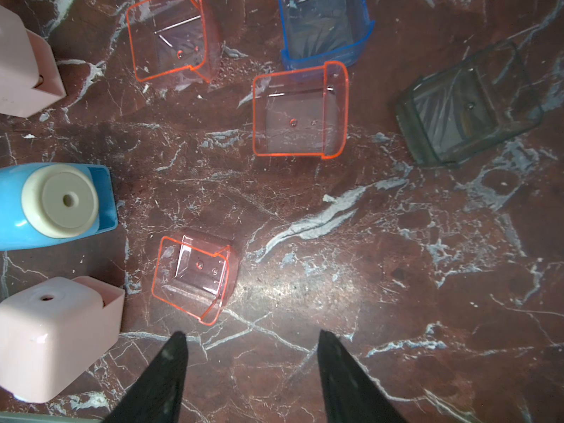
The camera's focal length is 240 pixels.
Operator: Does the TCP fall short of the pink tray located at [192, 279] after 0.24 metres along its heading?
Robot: no
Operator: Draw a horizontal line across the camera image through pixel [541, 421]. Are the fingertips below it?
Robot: no
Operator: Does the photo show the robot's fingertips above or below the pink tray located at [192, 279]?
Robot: below
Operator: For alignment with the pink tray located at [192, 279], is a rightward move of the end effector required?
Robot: no
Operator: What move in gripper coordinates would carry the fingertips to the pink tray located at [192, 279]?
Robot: 0.056 metres left, 0.066 metres down, 0.107 metres forward
